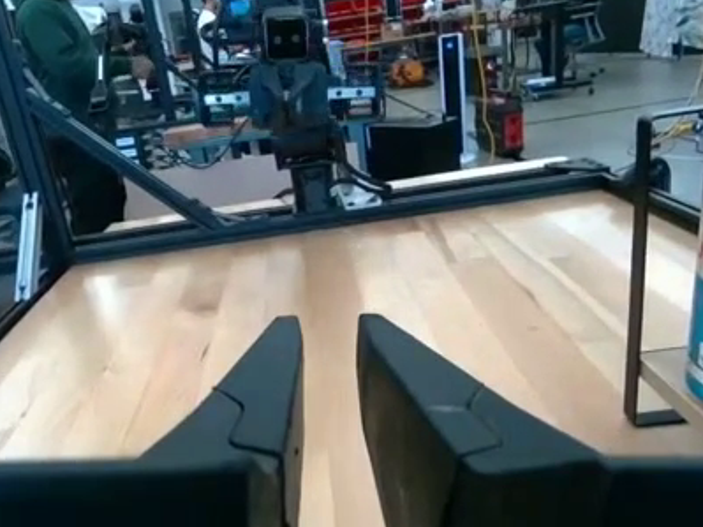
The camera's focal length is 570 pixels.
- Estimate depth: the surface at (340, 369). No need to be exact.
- The depth is 0.44m.
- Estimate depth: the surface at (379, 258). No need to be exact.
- The depth is 0.65m.
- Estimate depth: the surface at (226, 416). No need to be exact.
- The depth is 0.07m.
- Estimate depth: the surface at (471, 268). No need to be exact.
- The depth is 0.59m.
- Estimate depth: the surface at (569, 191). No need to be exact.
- The depth is 0.78m.
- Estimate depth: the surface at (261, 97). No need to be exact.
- The depth is 0.57m.
